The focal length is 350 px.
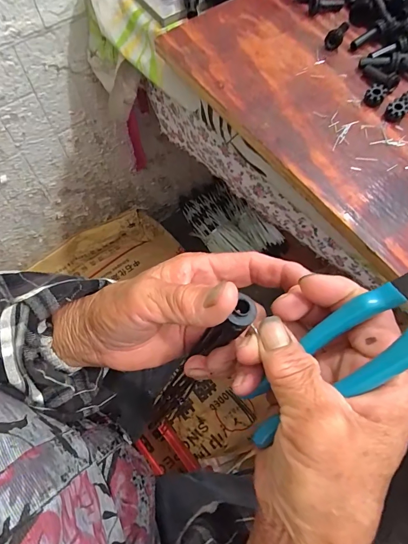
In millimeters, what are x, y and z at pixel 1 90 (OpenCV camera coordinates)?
(-327, -292, 572)

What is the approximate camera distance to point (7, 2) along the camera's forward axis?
0.498m

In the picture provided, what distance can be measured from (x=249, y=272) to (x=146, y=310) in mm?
72

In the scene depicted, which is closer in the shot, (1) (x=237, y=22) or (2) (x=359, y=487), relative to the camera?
(2) (x=359, y=487)

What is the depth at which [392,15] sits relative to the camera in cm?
40.4

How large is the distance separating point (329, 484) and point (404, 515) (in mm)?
954

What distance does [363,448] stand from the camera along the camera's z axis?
0.149 metres

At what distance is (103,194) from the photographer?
89.2 cm

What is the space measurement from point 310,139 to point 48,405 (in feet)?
1.096

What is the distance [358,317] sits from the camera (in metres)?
0.181

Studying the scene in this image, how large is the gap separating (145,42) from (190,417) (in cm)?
79.6

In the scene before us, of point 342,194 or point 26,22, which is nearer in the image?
point 342,194

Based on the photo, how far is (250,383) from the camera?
0.191 meters

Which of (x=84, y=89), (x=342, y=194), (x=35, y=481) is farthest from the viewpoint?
(x=84, y=89)

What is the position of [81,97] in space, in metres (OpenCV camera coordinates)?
(-0.230, -0.327, 0.670)

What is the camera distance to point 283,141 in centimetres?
36.0

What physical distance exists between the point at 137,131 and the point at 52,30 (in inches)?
10.64

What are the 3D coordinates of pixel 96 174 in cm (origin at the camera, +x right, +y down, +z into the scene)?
(-25.3, -22.7, 83.3)

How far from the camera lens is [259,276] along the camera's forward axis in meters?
0.228

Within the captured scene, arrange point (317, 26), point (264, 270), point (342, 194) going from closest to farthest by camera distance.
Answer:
point (264, 270)
point (342, 194)
point (317, 26)

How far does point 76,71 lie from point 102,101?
0.264ft

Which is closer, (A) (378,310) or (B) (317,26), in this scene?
(A) (378,310)

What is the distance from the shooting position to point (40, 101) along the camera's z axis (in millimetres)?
624
